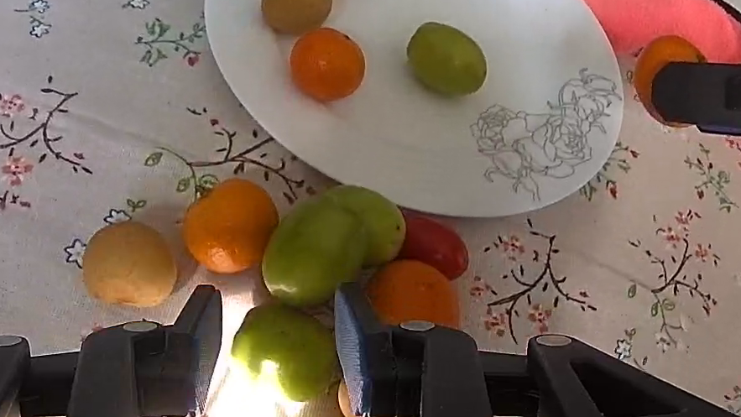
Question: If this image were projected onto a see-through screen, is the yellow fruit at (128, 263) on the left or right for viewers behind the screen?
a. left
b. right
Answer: b. right

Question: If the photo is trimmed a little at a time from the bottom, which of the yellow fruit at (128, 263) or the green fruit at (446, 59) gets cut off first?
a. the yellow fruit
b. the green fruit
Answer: a. the yellow fruit

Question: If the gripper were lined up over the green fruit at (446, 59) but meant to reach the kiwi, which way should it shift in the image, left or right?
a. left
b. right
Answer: a. left

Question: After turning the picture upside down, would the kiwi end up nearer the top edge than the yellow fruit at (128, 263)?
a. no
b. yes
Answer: a. no

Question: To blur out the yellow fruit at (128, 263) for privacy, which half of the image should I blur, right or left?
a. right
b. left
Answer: b. left

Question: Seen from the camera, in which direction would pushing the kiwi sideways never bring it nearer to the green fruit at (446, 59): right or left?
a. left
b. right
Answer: a. left

